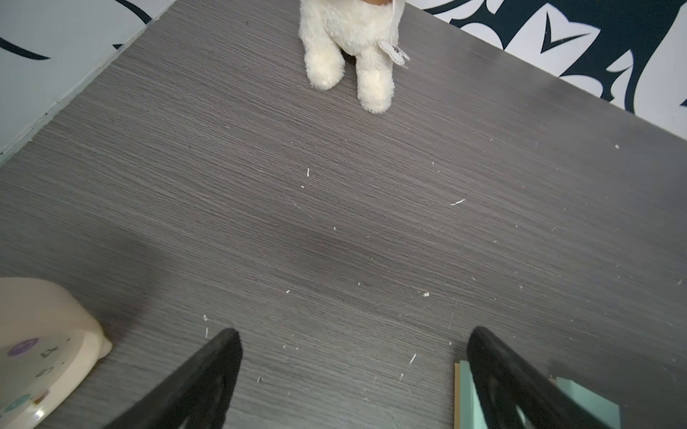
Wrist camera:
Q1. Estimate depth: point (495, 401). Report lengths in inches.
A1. 3.2 inches

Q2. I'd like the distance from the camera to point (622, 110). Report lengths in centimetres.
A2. 47.4 centimetres

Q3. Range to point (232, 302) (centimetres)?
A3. 21.0 centimetres

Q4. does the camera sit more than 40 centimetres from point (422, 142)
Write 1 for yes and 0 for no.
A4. 0

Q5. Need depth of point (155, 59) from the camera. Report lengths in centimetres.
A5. 28.5 centimetres

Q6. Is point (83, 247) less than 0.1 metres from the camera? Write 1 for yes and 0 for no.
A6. 0

